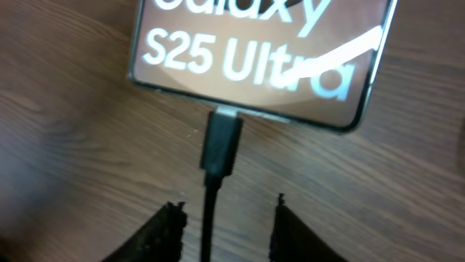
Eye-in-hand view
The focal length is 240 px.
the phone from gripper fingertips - 6.3 centimeters.
